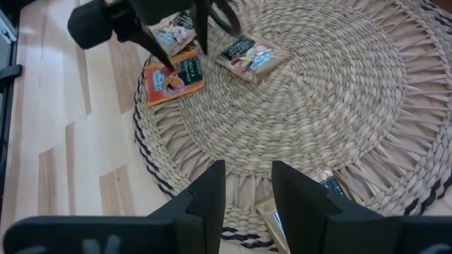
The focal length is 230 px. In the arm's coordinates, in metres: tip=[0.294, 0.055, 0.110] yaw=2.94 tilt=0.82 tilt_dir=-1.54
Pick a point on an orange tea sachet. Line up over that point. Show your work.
Orange tea sachet: pixel (170, 85)
Going straight down, the gripper lands at: (267, 198)
Error right in the picture ≈ -0.113 m
Error up in the picture ≈ 0.143 m
Picture right, in the arm's axes = (cos(yaw), sin(yaw)) = (cos(2.94), sin(2.94)) = (-0.980, 0.200)
Picture up, in the arm's axes = (-sin(yaw), cos(yaw)) = (-0.200, -0.980)
Move = error right × picture right + error up × picture up = -0.113 × (-0.980, 0.200) + 0.143 × (-0.200, -0.980) = (0.082, -0.163) m
Target = tip + move = (0.294, 0.055) + (0.082, -0.163) = (0.376, -0.108) m
Distance to move = √(0.082² + (-0.163)²) = 0.182 m
Lined up before the move (within 0.02 m)? 0.182 ≥ 0.02, so no
